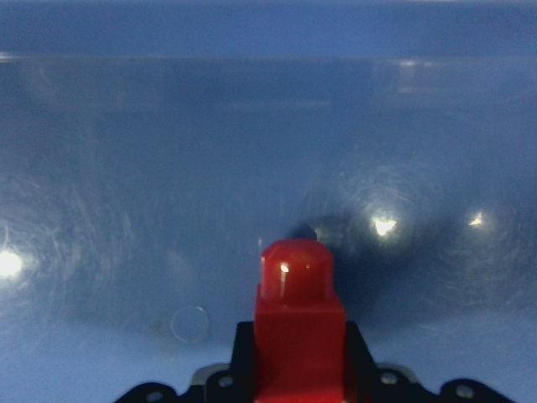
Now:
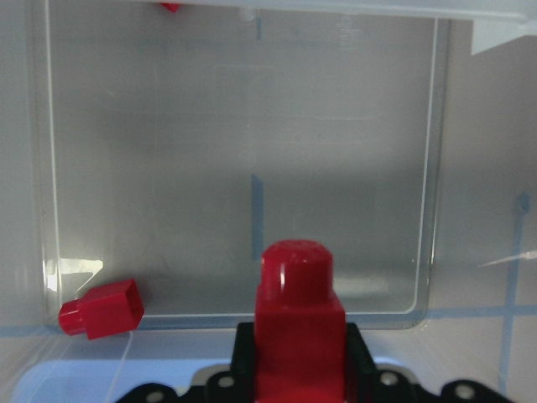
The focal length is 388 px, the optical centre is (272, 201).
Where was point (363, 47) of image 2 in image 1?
out of view
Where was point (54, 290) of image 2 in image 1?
out of view
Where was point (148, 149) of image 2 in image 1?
out of view
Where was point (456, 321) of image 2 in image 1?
out of view
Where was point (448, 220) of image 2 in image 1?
out of view
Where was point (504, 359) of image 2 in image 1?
out of view
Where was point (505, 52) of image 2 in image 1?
out of view
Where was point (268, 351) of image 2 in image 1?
moved
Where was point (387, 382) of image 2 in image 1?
on the gripper
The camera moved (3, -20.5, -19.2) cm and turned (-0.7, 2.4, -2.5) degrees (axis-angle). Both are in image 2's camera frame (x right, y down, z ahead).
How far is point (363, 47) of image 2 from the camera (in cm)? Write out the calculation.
In image 1: out of view, so can't triangulate
Depth ≈ 31.1 cm
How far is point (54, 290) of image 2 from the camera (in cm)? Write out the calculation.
In image 1: out of view, so can't triangulate
Depth ≈ 31.5 cm
